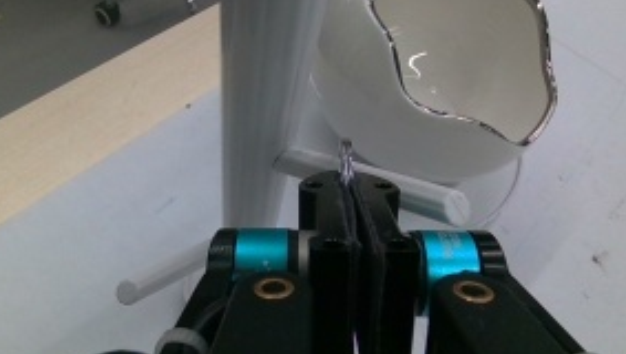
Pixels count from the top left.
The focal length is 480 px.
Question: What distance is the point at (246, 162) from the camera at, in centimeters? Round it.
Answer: 12 centimeters

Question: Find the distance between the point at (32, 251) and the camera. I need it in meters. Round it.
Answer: 0.24 meters

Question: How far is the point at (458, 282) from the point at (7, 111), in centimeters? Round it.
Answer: 118 centimeters

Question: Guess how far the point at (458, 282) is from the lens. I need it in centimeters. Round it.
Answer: 7 centimeters

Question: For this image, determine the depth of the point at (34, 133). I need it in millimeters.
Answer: 293 millimeters

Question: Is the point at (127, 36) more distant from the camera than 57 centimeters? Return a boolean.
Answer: True

